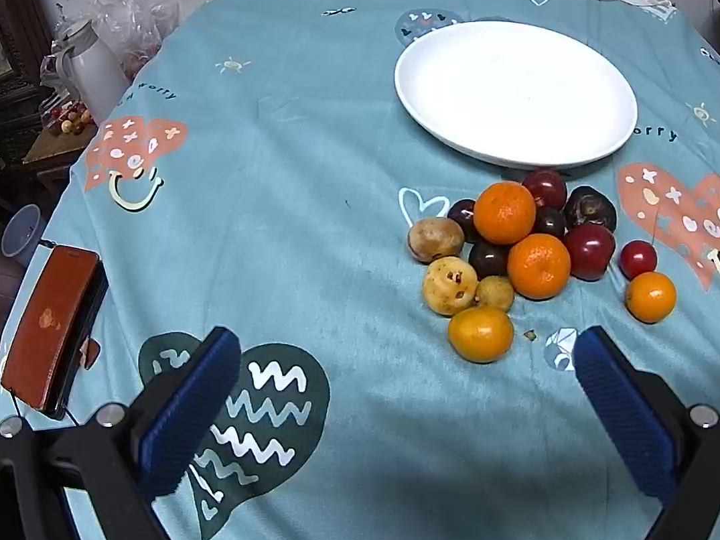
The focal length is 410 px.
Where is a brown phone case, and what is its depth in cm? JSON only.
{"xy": [69, 293], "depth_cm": 26.1}
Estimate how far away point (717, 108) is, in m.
0.404
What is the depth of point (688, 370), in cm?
23.3
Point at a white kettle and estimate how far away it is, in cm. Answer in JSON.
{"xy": [88, 65], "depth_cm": 71.6}
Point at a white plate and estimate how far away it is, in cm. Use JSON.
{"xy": [508, 93], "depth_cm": 42.1}
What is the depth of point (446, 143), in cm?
34.6
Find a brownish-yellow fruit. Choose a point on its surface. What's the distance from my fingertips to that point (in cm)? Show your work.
Where the fingertips would meet: at (404, 319), depth ~ 13.1 cm
Brownish-yellow fruit: at (448, 289), depth ~ 26.4 cm
Forward = object depth - fingertip depth = 26.4 - 13.1 = 13.3 cm
Right of the fingertips ~ 2.8 cm
Down from the fingertips ~ 1.6 cm
Total distance = sqrt(forward**2 + right**2 + down**2) = sqrt(13.3**2 + 2.8**2 + 1.6**2) = 13.7 cm
